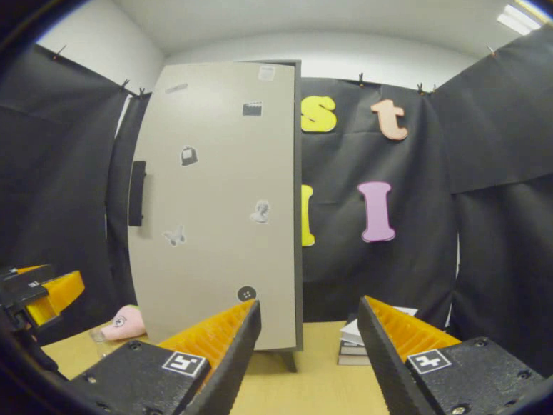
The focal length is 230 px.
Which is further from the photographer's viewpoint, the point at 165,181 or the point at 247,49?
the point at 247,49

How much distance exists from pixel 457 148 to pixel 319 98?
2.483 ft

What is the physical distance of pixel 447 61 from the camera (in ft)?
3.185

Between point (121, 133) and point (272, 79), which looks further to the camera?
point (121, 133)

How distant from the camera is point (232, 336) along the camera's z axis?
0.333 feet

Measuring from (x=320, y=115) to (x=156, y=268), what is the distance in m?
1.015

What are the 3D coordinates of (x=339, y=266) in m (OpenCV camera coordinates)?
(0.265, 0.289, 0.921)

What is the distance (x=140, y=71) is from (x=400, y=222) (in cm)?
229.2

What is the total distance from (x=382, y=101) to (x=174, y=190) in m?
1.160

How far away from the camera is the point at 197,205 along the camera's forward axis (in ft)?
1.246

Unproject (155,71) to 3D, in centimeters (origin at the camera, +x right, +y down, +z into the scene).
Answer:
(-110.2, -132.5, 145.5)

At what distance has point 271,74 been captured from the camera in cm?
43.0

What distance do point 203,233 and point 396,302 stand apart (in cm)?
93.9

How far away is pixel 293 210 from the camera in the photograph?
40.6 cm

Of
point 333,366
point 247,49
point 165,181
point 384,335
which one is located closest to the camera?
point 384,335

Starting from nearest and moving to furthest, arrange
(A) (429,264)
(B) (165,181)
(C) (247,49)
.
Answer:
(B) (165,181) < (A) (429,264) < (C) (247,49)

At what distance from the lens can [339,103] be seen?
103.4cm

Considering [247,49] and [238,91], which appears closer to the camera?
[238,91]

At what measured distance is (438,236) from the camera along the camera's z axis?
85.5 cm

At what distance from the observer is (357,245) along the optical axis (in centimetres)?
91.9

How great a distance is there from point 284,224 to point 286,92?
1.023ft

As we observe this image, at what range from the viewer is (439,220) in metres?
0.863

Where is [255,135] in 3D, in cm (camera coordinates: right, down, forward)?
(-4.1, -15.2, 40.7)
